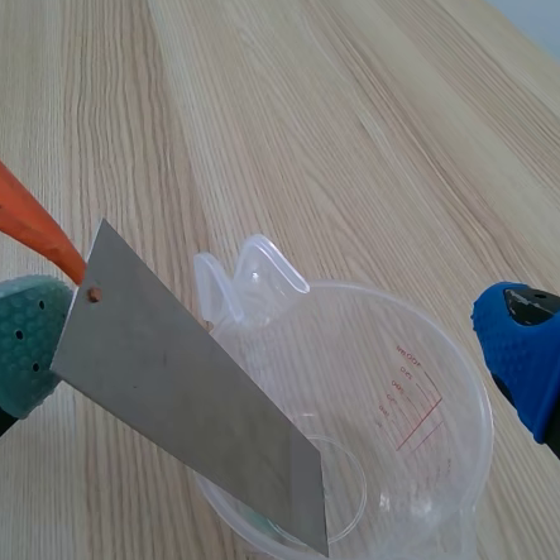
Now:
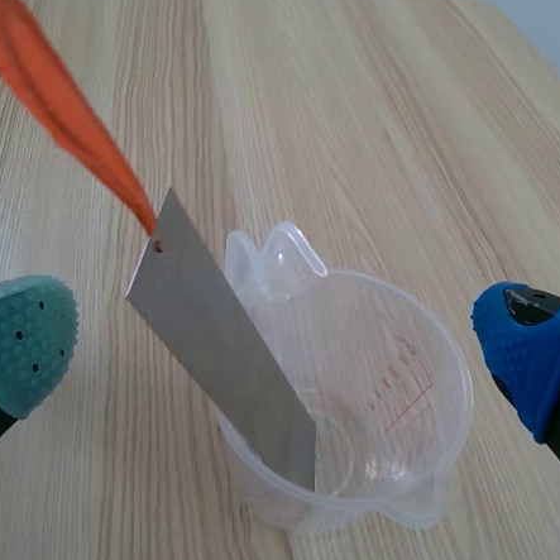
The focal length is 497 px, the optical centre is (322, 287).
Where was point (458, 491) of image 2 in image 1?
[484, 504]
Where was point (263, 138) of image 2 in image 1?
[229, 143]
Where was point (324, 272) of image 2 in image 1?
[306, 288]
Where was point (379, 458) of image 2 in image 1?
[395, 482]
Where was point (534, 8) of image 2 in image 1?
out of view
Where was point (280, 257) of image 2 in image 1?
[254, 276]
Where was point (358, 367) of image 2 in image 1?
[358, 384]
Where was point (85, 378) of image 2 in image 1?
[59, 433]
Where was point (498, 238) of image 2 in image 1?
[491, 218]
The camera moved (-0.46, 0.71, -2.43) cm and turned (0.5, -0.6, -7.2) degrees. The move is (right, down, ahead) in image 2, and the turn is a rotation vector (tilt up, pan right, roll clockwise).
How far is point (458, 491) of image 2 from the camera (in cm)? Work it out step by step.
In image 1: (484, 504)
Lens distortion: small
With the camera's turn undone = (484, 504) rotated by (-0.5, 0.6, 7.2) degrees = (461, 529)
Parallax in y = 529 - 491 = 38 px
Pixels from centre = 529 - 287 = 242 px
Depth = (focal length × move down - pixels from centre × move ahead) / parallax = (497 × 0.71 - 242 × (-2.43)) / 38 = (352.87 - (-588.06)) / 38 = 940.93 / 38 = 24.8 cm
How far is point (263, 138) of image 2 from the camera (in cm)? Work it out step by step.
In image 1: (229, 143)
Lens distortion: small
With the camera's turn undone = (229, 143) rotated by (-0.5, 0.6, 7.2) degrees = (253, 138)
Parallax in x = 253 - 263 = -10 px
Pixels from centre = 253 - 322 = -69 px
Depth = (focal length × move right - pixels from centre × move ahead) / parallax = (497 × (-0.46) - (-69) × (-2.43)) / (-10) = (-228.62 - 167.67) / (-10) = -396.29 / (-10) = 39.6 cm
